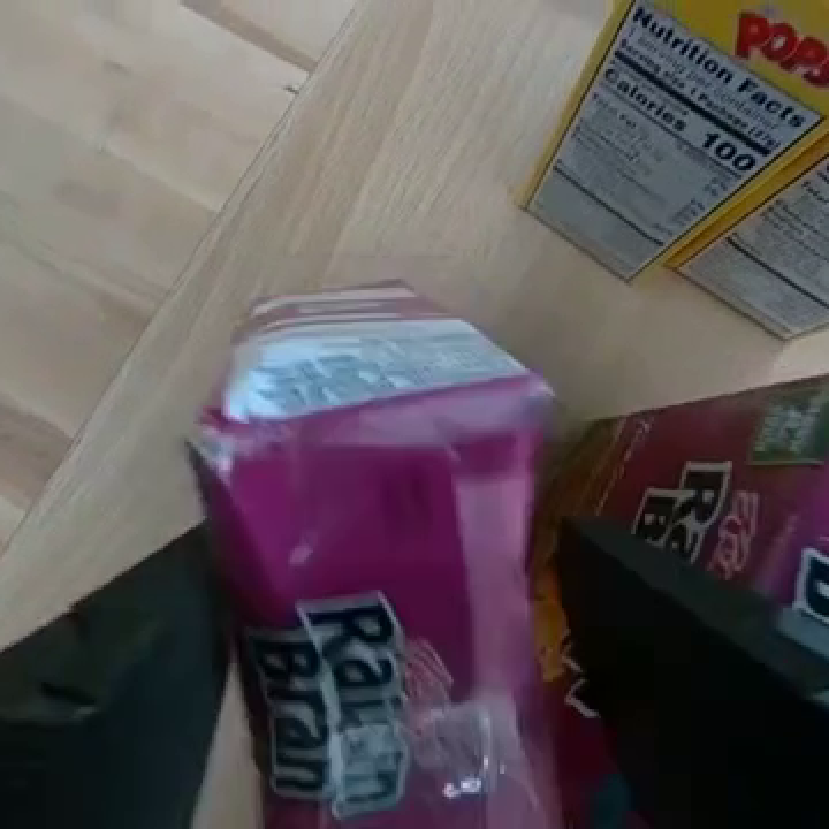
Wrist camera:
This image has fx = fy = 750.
Measured from the fingertips in the gripper frame, the magenta cereal box at pixel [371, 422] lies 0.6 centimeters left, 2.5 centimeters up and 1.6 centimeters back.
